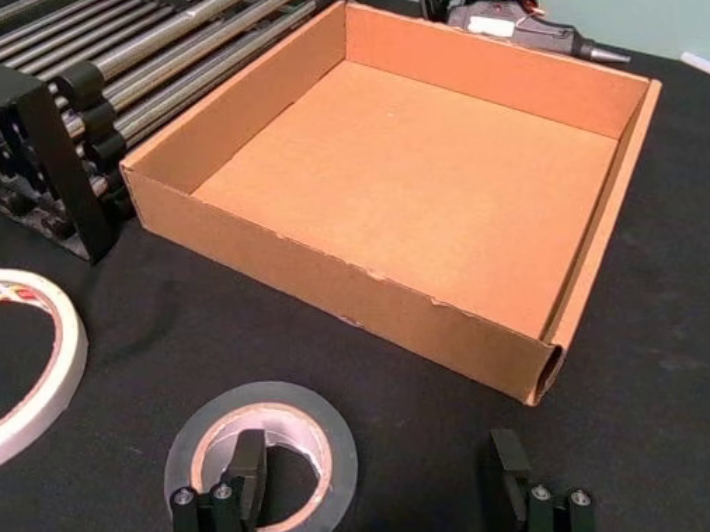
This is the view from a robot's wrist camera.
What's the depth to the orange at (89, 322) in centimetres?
Not visible
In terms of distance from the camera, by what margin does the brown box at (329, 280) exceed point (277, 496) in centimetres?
~3.4 cm
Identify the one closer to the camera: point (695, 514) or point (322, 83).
Point (695, 514)
